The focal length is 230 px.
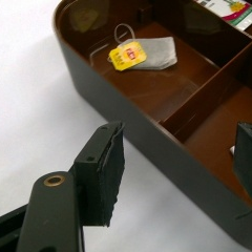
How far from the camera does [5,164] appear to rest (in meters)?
0.186

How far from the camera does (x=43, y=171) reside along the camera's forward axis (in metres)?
0.182

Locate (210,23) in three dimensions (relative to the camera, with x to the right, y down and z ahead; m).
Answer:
(0.078, -0.095, 0.201)

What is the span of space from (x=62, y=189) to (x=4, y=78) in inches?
7.71

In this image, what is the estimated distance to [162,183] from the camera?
0.571ft

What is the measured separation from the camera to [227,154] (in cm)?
18.0

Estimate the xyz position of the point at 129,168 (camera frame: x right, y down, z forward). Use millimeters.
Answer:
(3, 34, 181)

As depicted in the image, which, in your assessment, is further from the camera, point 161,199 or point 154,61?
point 154,61

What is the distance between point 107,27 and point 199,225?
0.197m

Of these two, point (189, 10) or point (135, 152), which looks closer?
point (135, 152)

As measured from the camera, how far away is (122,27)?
241 millimetres

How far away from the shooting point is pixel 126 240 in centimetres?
15.7

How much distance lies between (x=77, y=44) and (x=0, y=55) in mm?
83

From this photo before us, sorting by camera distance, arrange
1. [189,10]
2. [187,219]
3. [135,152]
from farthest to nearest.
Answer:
[189,10] → [135,152] → [187,219]

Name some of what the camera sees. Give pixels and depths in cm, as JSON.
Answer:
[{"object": "yellow-tagged tea bag", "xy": [147, 53], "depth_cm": 22.3}]

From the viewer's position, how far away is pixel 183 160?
130mm

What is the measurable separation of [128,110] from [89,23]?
0.111m

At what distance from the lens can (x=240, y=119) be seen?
195 millimetres
